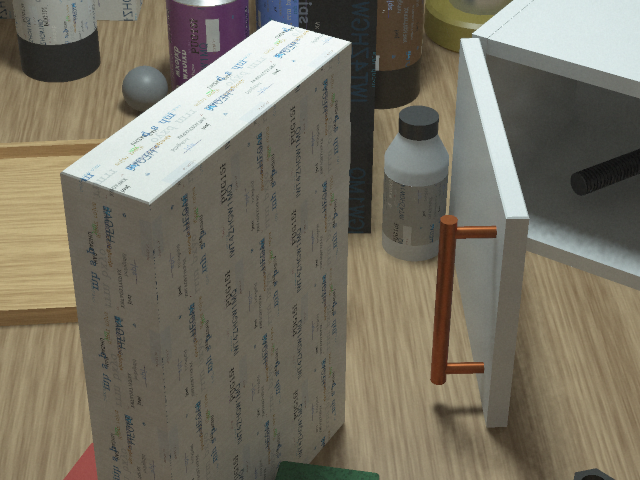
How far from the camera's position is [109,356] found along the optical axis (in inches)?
28.54

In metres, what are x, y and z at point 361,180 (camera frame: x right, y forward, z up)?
(0.032, 1.098, 0.046)

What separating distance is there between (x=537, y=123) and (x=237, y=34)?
281mm

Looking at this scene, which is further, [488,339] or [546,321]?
[546,321]

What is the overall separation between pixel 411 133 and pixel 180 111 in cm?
35.4

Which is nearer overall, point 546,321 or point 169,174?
point 169,174

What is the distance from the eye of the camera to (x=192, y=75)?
1268 mm

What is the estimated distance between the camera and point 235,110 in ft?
2.36

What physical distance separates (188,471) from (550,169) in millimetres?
529

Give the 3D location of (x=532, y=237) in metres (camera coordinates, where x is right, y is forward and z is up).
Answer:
(0.167, 1.102, 0.002)

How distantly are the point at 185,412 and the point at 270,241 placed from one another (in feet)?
0.34

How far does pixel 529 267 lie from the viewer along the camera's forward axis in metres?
1.09

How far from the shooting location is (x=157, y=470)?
2.475 feet

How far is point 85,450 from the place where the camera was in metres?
0.92

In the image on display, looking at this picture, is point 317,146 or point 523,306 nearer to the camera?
point 317,146

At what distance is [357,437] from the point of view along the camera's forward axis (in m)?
0.94

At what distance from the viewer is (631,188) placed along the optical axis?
3.806 ft
